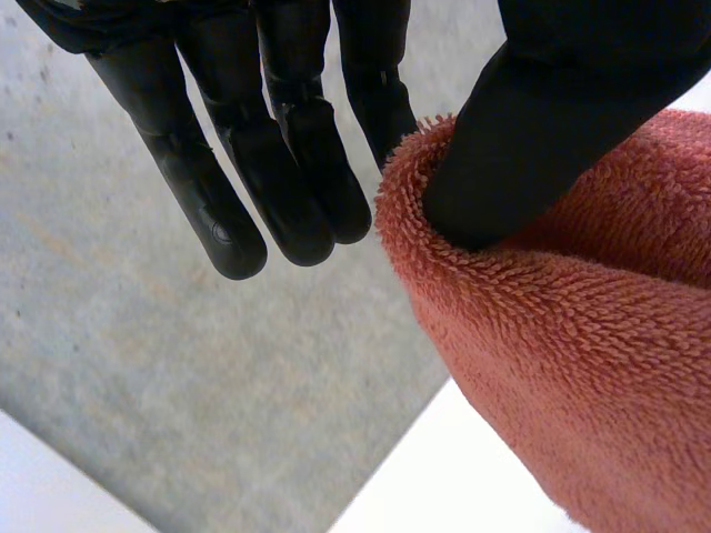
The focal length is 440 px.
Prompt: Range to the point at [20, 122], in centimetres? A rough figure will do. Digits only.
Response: 63

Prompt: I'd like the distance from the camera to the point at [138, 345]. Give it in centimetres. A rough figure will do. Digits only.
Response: 65

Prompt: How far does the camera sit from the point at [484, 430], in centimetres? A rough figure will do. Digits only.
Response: 52

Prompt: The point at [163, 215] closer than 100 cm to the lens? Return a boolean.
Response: true

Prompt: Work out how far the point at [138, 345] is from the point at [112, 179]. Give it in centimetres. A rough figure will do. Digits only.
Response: 25

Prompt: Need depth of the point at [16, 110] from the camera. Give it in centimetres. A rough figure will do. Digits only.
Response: 63

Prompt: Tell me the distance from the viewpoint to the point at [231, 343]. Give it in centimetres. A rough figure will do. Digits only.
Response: 66

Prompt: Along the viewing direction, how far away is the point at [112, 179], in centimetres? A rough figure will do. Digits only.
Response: 65

